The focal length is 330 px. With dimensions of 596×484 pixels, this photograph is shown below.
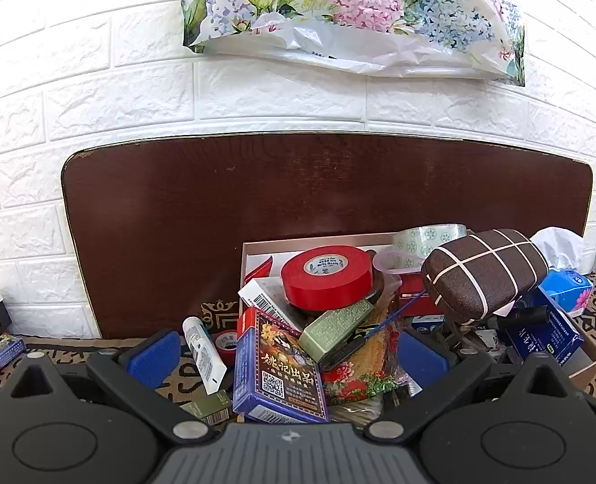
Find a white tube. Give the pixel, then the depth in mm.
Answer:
[204, 354], 331 mm

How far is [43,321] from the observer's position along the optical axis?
38.2 centimetres

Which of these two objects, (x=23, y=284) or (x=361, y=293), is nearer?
(x=361, y=293)

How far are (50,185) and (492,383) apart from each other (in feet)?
1.472

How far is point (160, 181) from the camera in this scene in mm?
339

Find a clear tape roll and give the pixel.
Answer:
(429,238)

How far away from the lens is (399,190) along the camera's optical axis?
38.8cm

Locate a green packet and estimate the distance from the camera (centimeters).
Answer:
(336, 329), 22.7 centimeters

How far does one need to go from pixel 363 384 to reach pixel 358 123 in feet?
0.966

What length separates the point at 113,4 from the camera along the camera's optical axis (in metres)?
0.263

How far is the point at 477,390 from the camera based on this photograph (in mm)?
77

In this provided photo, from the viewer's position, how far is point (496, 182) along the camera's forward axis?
407mm

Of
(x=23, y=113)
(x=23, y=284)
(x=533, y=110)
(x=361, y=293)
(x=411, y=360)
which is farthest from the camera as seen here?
(x=533, y=110)

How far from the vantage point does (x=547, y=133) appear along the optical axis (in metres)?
0.434

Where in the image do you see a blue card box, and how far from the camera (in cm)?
(278, 371), 19.2 cm

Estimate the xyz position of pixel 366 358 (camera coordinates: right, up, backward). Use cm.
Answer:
(4.7, -8.0, -21.8)

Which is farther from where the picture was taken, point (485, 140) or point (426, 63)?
point (485, 140)

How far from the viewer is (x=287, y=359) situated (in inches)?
8.26

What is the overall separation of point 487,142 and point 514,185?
8.4 centimetres

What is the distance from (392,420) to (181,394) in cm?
30.8

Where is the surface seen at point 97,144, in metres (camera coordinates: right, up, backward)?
(-0.228, 0.114, -0.322)

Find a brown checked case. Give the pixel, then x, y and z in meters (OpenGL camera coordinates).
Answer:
(485, 273), at (0.122, -0.020, -0.192)

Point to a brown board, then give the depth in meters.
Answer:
(324, 198), 0.377 meters
